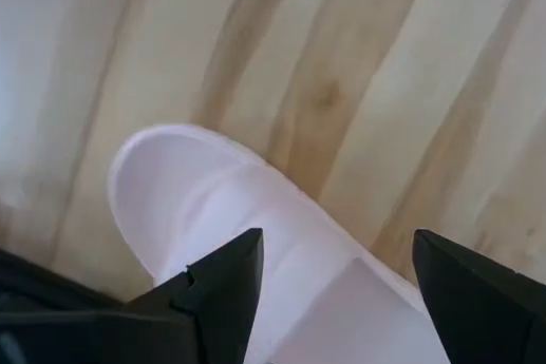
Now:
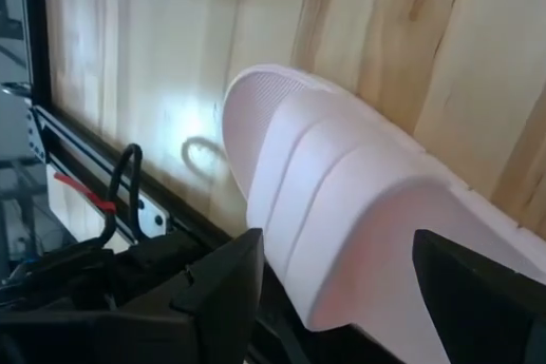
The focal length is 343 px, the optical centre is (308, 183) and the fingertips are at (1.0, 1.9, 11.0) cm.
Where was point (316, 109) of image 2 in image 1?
[253, 192]
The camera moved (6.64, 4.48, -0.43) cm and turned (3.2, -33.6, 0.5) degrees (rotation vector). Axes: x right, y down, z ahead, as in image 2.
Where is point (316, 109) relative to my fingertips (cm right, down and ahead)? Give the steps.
In image 1: (253, 192)
Lens distortion: small
Without the rotation = (253, 192) rotated by (-3.2, 33.6, -0.5) degrees = (465, 213)
Parallax in x = 465 − 316 = 149 px
Pixels from centre = 465 − 308 = 157 px
Depth = (focal length × move right − pixels from centre × move ahead) ÷ parallax = (343 × 6.64 − 157 × (-0.43)) ÷ 149 = (2277.52 − (-67.51)) ÷ 149 = 2345.03 ÷ 149 = 15.7 cm
Right of the camera = (x − centre x) × depth ÷ focal length = (316 − 308) × 15.7 ÷ 343 = 0.4 cm
Down from the camera = (y − centre y) × depth ÷ focal length = (109 − 183) × 15.7 ÷ 343 = -3.4 cm
Offset = (right, down, depth) − fingertips = (0.4, -3.4, 15.7) − (1.0, 1.9, 11.0) = (-0.6, -5.3, 4.7) cm
Would closing now pinch that exact spot? no
